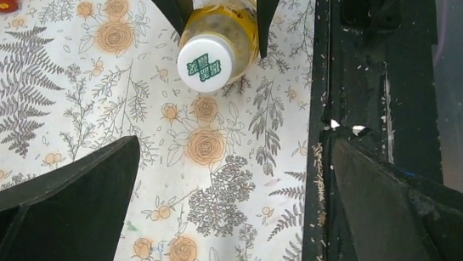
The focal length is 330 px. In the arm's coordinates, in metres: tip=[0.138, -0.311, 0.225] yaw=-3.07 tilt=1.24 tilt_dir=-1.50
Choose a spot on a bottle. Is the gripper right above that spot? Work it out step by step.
Bottle: pixel (218, 45)
Where the gripper would land: (236, 193)
Offset right in the picture ≈ -0.009 m
Offset up in the picture ≈ 0.051 m
Picture right, in the arm's axes = (cos(yaw), sin(yaw)) = (cos(-3.07), sin(-3.07)) = (-0.997, -0.072)
Picture up, in the arm's axes = (-sin(yaw), cos(yaw)) = (0.072, -0.997)
Move = offset right × picture right + offset up × picture up = -0.009 × (-0.997, -0.072) + 0.051 × (0.072, -0.997) = (0.013, -0.050) m
Target = tip + move = (0.138, -0.311) + (0.013, -0.050) = (0.151, -0.361) m
Length of the move = √(0.013² + (-0.050)²) = 0.052 m
Lined up (within 0.02 m)? 0.052 ≥ 0.02, so no
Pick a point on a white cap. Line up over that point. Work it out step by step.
White cap: pixel (206, 62)
Where the gripper would land: (236, 193)
Offset right in the picture ≈ -0.016 m
Offset up in the picture ≈ 0.044 m
Picture right, in the arm's axes = (cos(yaw), sin(yaw)) = (cos(-3.07), sin(-3.07)) = (-0.997, -0.072)
Picture up, in the arm's axes = (-sin(yaw), cos(yaw)) = (0.072, -0.997)
Move = offset right × picture right + offset up × picture up = -0.016 × (-0.997, -0.072) + 0.044 × (0.072, -0.997) = (0.019, -0.043) m
Target = tip + move = (0.138, -0.311) + (0.019, -0.043) = (0.157, -0.354) m
Length of the move = √(0.019² + (-0.043)²) = 0.047 m
Lined up before moving (within 0.02 m)? 0.047 ≥ 0.02, so no
